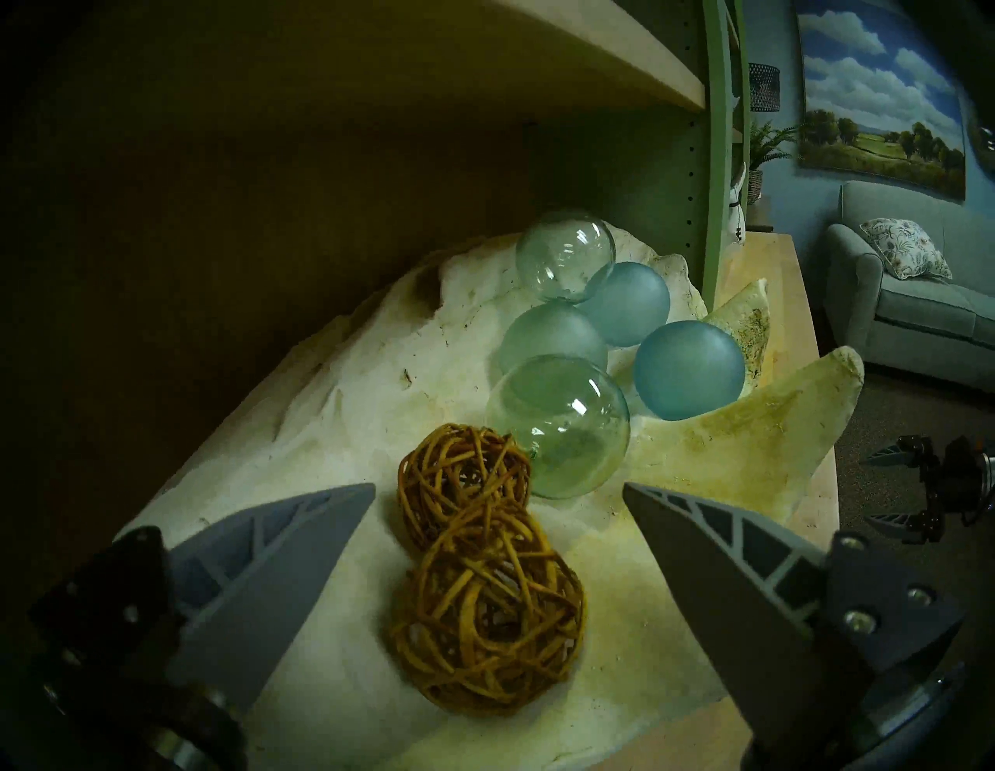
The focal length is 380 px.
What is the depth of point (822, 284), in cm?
223.9
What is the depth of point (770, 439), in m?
0.214
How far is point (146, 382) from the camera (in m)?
0.234
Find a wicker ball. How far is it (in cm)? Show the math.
Pixel: (461, 464)
Edge pixels: (399, 502), (520, 449)
Span in the image = sqrt((520 - 399)^2 + (502 - 449)^2) = 132 px
Actual span ≈ 7.0 cm
Distance from the camera = focal length * actual span / span in the image = 380 * 7.0 / 132 = 20.2 cm
